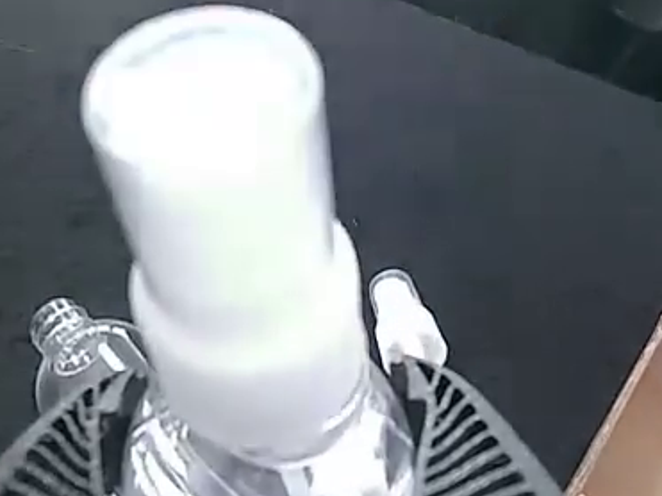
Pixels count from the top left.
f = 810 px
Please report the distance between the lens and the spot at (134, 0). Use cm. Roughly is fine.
Its depth is about 42 cm.
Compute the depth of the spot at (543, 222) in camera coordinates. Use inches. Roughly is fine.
Approximately 14 in.
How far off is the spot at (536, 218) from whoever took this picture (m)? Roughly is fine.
It's about 0.35 m away.
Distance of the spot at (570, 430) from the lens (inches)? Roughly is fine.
11 in or so.
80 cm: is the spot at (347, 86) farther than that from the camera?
no
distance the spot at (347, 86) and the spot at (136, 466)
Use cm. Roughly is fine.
Straight line: 30 cm.
